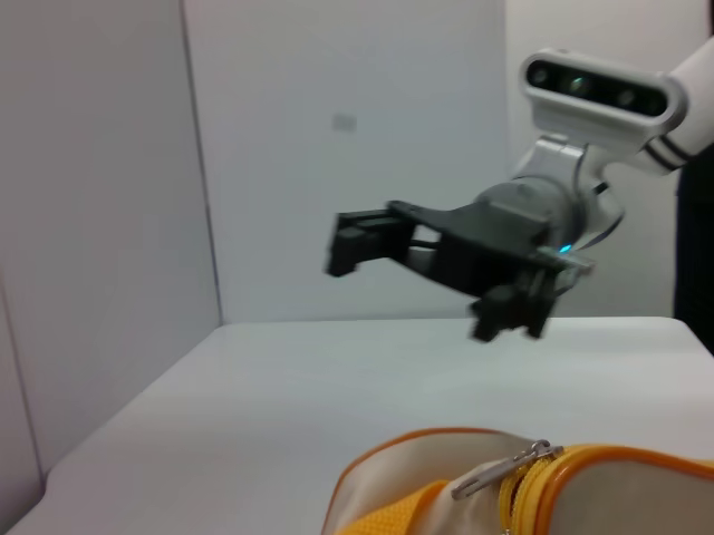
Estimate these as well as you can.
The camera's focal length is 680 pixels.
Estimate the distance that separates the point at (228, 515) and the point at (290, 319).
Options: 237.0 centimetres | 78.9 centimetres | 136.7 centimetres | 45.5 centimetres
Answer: 45.5 centimetres
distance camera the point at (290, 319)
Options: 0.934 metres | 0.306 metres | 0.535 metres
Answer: 0.934 metres
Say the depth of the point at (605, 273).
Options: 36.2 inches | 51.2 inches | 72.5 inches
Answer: 72.5 inches
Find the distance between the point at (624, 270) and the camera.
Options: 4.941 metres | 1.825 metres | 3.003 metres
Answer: 1.825 metres
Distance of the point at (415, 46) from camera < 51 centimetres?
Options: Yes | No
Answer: No
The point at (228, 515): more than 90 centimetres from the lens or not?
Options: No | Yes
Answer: No
